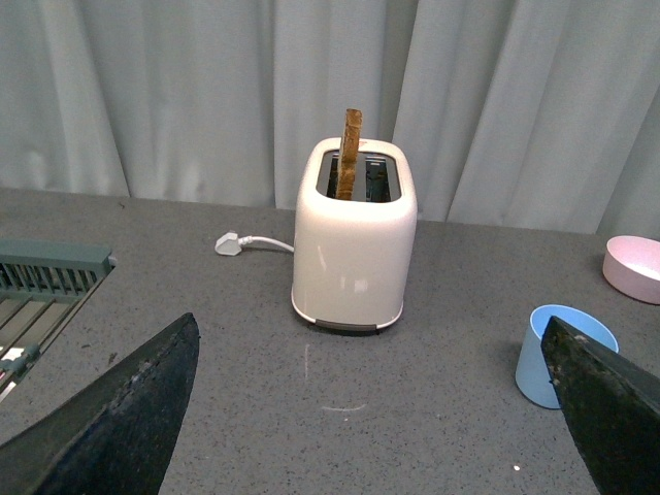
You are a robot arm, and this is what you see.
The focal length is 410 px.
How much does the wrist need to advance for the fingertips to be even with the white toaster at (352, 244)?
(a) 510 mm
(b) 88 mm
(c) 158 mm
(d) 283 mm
(d)
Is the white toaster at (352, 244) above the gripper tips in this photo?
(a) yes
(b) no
(a)
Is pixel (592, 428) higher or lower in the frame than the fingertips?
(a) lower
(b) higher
(a)
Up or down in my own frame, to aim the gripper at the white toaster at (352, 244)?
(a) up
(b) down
(b)
